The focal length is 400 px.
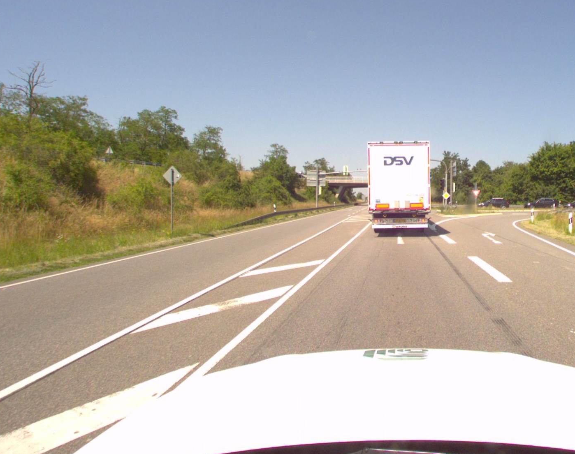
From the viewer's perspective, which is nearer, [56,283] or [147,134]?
[56,283]

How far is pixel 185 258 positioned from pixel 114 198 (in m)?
12.8

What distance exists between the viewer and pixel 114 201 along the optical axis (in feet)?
76.2

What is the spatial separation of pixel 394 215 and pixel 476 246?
6327 mm

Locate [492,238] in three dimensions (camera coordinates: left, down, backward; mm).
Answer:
(-7562, 493, -13496)

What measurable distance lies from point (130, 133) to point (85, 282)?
68513 millimetres

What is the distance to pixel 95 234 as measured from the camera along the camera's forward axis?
19.9 m

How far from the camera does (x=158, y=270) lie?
32.9 feet

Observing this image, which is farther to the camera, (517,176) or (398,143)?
(517,176)

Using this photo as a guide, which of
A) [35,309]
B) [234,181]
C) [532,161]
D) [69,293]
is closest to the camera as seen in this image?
[35,309]

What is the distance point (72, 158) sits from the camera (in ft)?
75.9

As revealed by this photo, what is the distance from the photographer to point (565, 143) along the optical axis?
53.1 m

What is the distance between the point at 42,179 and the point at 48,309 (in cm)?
1491

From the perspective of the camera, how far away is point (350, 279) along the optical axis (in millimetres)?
7509

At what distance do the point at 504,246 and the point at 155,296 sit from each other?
9.39m

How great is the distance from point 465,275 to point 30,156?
2259 centimetres

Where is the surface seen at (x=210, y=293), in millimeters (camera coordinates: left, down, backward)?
(1126, 1046, -7102)

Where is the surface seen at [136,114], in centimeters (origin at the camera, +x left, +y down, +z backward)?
(2330, -1830, -7268)

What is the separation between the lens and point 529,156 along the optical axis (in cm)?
5503

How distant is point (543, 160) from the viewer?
5529 centimetres

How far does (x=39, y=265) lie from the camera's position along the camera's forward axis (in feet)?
37.1

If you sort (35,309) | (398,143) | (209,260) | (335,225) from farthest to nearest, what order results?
(335,225)
(398,143)
(209,260)
(35,309)

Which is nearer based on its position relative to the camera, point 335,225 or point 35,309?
point 35,309
